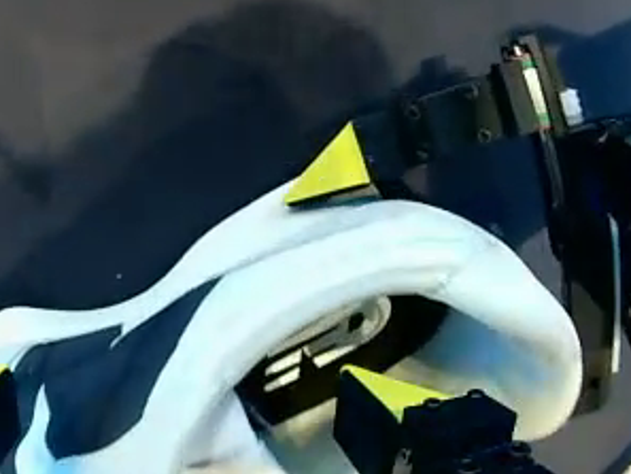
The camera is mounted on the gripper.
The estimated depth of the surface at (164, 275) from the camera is 176 millimeters.
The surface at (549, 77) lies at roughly 122 millimeters from the camera.
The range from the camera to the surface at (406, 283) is 110 millimeters.
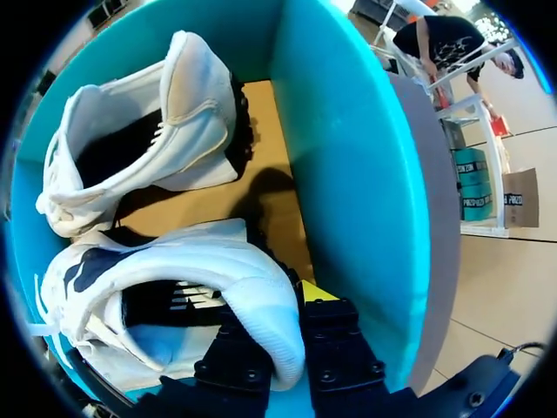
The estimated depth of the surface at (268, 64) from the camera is 142 millimeters.
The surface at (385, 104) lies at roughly 46 millimeters from the camera.
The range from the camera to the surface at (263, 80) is 169 millimeters.
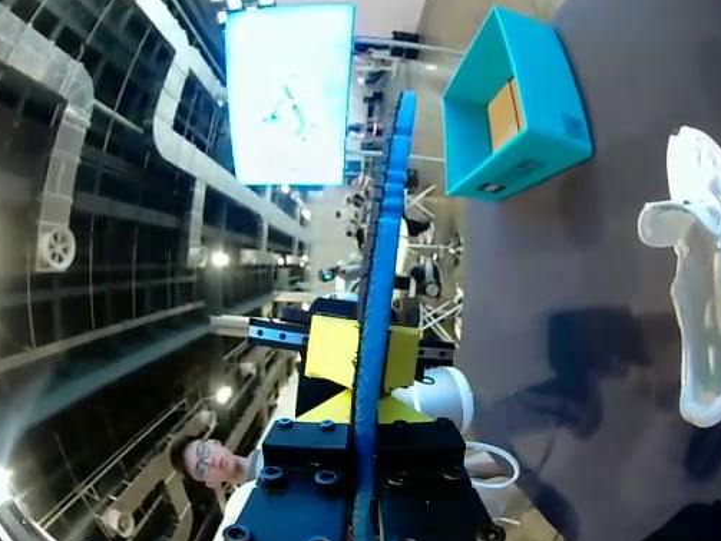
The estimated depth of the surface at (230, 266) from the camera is 6362 millimeters.
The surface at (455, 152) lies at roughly 708 millimeters from the camera.
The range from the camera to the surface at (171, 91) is 3860 millimeters.
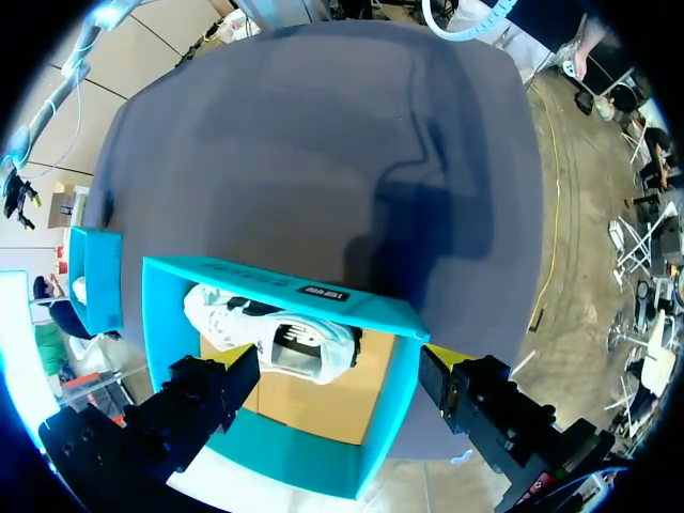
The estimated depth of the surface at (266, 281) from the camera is 263 millimeters.
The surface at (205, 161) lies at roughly 372 millimeters from the camera.
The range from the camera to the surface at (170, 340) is 292 millimeters.
